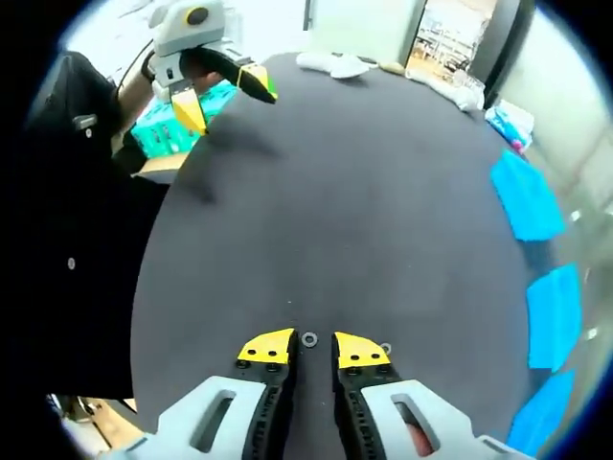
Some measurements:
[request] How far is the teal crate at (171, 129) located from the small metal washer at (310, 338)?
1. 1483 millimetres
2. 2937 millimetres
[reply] 1.
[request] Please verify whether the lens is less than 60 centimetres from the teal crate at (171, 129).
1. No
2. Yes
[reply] 1.
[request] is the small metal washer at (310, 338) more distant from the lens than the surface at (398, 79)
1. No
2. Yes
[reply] 1.
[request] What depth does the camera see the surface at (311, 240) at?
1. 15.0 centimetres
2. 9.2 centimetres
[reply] 1.
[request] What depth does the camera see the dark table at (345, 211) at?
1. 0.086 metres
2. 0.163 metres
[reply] 2.
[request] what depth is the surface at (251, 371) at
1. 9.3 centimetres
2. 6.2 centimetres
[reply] 2.
